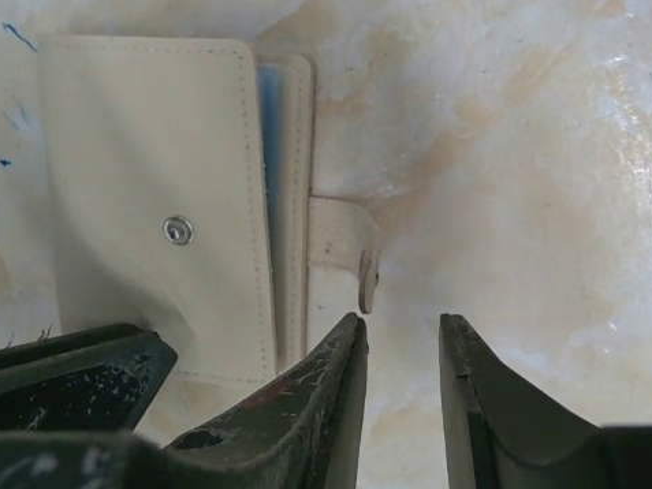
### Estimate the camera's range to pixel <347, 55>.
17.2 cm

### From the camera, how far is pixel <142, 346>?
18.1 cm

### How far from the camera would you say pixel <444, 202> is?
17.2 cm

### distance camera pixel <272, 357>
18.8 cm

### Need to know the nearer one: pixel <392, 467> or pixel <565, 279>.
Pixel <565, 279>

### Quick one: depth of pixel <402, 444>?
19.3 cm

